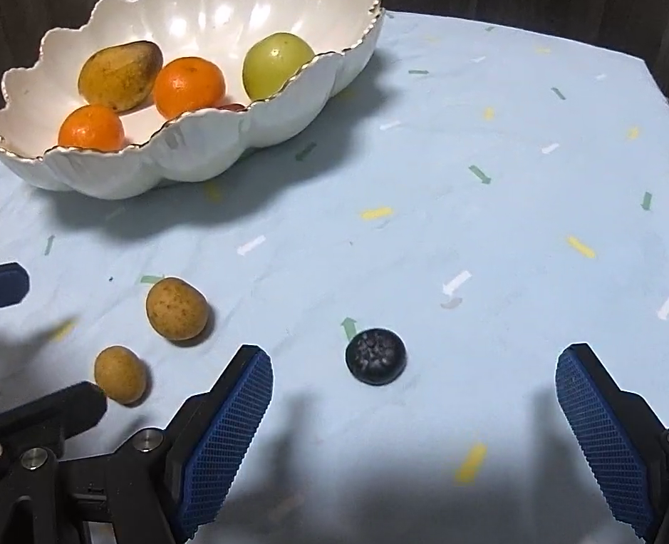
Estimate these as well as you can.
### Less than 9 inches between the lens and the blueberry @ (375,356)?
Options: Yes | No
Yes

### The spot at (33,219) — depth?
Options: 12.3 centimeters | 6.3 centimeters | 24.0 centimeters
24.0 centimeters

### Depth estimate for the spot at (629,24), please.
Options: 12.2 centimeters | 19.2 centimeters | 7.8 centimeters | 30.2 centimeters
30.2 centimeters

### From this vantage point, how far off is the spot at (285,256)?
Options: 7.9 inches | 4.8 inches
7.9 inches

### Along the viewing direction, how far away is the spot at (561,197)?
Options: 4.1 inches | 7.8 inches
7.8 inches

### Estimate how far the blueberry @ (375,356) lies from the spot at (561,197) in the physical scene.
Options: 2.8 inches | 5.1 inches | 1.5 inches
5.1 inches

